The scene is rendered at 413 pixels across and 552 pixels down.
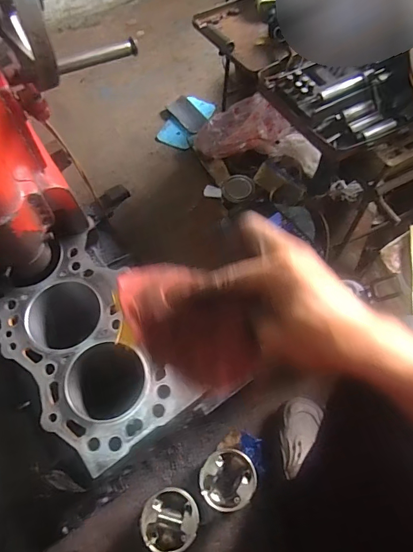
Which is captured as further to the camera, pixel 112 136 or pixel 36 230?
pixel 112 136

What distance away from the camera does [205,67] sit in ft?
4.039

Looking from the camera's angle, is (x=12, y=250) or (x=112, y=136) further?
(x=112, y=136)

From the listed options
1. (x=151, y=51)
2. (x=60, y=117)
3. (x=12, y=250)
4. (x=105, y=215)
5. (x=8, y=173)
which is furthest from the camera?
(x=151, y=51)

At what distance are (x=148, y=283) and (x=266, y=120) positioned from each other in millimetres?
679

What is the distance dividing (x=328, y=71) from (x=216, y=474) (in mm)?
677

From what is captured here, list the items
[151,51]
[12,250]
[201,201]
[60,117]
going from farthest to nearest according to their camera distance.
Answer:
[151,51] > [60,117] > [201,201] > [12,250]

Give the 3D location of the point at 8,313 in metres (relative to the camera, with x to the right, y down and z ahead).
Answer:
(-0.253, 0.048, 0.512)

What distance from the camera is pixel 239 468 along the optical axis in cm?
68.4

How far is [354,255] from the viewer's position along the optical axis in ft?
2.762

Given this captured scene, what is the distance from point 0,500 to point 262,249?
0.703 m

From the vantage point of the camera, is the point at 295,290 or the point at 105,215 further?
the point at 105,215

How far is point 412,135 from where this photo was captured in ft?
2.031

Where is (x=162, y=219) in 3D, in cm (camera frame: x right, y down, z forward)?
(-10.5, -13.4, 95.6)

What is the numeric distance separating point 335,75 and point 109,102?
723 mm

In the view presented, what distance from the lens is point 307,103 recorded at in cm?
59.4

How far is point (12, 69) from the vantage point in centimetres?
45.2

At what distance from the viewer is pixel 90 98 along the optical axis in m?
1.143

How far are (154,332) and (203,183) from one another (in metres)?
0.725

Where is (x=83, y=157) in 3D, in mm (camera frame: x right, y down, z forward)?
(-316, -302, 1032)

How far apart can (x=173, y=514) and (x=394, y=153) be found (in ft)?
2.189

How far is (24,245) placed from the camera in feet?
1.506

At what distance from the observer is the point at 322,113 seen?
0.590m
